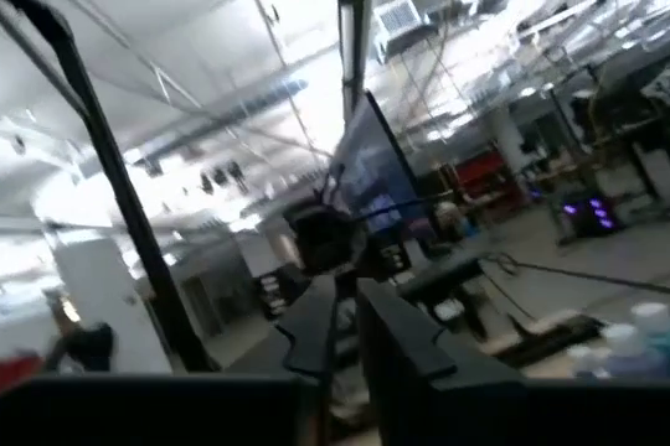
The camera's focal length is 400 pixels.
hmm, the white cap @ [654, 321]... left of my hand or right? right
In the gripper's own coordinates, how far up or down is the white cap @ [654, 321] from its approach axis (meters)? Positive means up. -0.174
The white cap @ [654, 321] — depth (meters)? 0.397
